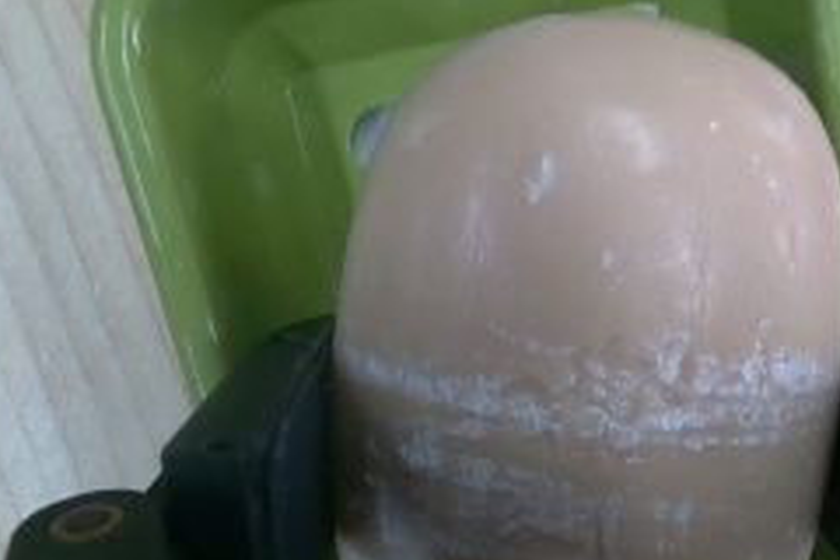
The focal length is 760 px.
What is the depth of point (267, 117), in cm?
11.3
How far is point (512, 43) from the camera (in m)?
0.076
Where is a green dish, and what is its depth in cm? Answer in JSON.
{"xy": [274, 26], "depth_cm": 11.1}
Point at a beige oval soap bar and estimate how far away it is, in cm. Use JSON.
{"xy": [593, 348], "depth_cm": 7.2}
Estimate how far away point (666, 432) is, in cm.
7.5
